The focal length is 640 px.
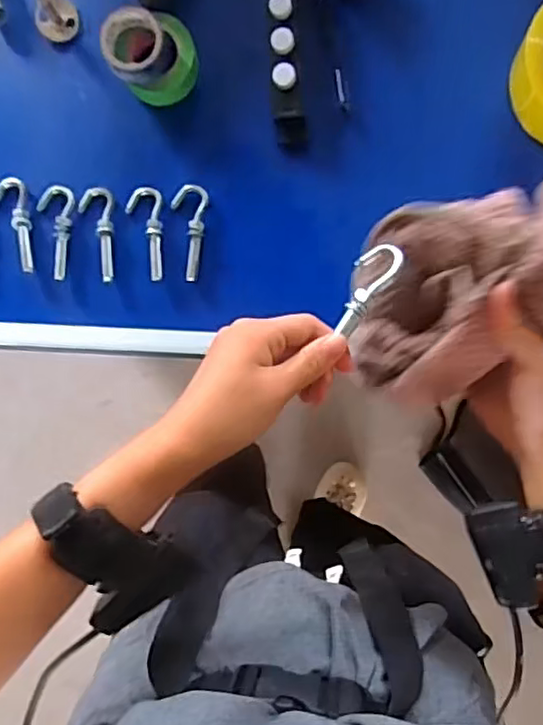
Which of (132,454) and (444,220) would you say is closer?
(132,454)

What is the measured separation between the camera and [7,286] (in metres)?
0.632

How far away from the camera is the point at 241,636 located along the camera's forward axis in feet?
1.308

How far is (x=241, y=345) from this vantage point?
36.3 centimetres

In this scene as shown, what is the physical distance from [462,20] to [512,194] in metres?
0.346

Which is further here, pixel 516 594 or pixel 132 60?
pixel 132 60

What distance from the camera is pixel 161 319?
2.031 feet

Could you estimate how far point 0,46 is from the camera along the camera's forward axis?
65.8 cm

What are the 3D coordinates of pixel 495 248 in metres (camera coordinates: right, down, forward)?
(0.127, -0.062, 0.365)

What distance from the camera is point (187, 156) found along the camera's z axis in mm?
630

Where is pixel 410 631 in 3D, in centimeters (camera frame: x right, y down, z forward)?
(9.7, 18.8, 41.3)

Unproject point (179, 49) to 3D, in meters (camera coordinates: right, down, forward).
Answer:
(-0.076, -0.264, 0.616)

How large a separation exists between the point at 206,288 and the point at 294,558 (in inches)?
10.42

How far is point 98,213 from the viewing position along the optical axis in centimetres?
62.9

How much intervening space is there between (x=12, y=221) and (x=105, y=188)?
0.296ft

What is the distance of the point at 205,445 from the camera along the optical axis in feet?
1.144

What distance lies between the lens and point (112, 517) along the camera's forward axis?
33.1 centimetres

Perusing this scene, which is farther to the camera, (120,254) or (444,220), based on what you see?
(120,254)

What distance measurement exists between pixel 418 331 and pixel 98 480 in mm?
216

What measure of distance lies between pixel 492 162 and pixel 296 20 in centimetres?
21.4

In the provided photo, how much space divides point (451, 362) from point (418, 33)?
38.9 centimetres

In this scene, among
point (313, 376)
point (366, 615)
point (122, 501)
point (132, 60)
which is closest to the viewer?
point (122, 501)

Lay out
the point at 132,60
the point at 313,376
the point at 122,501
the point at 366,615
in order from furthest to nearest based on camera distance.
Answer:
the point at 132,60 > the point at 366,615 > the point at 313,376 > the point at 122,501
